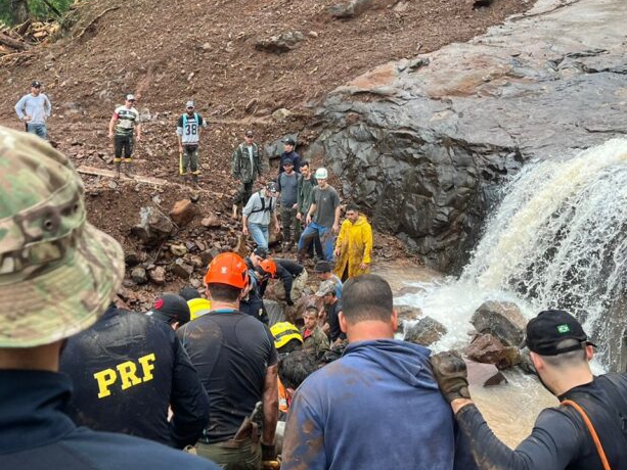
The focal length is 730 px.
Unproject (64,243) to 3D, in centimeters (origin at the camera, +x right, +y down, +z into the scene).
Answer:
(-43, 2, 124)

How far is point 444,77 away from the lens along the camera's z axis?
13792 millimetres

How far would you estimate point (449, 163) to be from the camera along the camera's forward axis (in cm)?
1206

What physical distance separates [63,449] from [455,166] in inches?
445

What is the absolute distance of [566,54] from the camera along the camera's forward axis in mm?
13860

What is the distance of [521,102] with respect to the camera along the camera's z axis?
12.9 metres

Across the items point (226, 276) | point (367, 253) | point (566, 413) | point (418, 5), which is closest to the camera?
point (566, 413)

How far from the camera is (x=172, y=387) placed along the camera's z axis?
2994 millimetres

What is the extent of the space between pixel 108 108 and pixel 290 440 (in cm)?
1459

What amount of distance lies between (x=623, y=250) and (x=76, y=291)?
896 centimetres

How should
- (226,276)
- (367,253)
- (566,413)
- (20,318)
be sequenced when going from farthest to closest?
1. (367,253)
2. (226,276)
3. (566,413)
4. (20,318)

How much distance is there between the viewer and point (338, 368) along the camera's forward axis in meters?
2.62

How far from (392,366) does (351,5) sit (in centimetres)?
1551

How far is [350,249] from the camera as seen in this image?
10.1 m

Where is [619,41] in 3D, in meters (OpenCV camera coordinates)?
(5.69, -3.65, 14.01)

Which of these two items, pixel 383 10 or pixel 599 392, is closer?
pixel 599 392

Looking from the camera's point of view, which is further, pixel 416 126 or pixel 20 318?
pixel 416 126

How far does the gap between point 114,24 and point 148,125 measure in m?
5.79

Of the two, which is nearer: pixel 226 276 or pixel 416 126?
pixel 226 276

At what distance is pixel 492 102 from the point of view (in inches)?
510

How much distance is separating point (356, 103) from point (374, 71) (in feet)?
4.09

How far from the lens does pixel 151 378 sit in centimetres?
289

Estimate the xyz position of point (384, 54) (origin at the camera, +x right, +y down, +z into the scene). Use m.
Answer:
(1.47, -3.80, 15.29)
